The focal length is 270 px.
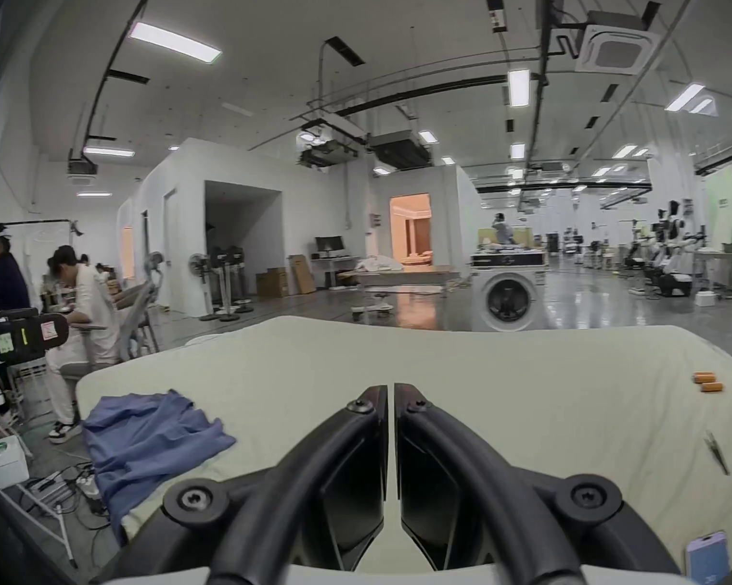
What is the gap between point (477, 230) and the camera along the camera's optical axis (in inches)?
308.72

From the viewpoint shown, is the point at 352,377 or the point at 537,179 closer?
the point at 352,377

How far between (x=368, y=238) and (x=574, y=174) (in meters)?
7.41

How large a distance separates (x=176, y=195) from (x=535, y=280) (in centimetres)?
563.4

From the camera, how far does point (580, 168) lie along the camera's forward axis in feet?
21.85

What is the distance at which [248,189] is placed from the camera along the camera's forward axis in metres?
5.22

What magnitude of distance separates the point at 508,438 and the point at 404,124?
9.54m

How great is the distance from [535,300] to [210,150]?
5500mm

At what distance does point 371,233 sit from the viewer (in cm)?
736.8

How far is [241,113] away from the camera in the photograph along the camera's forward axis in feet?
21.51

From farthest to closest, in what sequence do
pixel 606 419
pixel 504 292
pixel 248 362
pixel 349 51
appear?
1. pixel 349 51
2. pixel 504 292
3. pixel 248 362
4. pixel 606 419

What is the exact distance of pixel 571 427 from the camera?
0.40 metres

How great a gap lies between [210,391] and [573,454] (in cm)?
88.7

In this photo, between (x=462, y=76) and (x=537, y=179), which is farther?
(x=537, y=179)

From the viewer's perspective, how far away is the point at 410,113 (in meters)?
7.28

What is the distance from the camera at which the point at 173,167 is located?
13.491 ft

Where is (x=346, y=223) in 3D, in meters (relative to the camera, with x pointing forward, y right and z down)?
(7.364, -0.549, -1.895)

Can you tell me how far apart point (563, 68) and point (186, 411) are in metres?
8.35

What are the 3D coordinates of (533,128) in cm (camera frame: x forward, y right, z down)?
(482.6, 391.1, -386.4)

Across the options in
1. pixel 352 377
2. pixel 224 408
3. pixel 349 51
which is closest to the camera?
pixel 224 408

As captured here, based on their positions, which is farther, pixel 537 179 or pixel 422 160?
pixel 537 179

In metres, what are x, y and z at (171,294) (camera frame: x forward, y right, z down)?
(4.762, -3.997, 0.122)

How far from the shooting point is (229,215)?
6.72 m
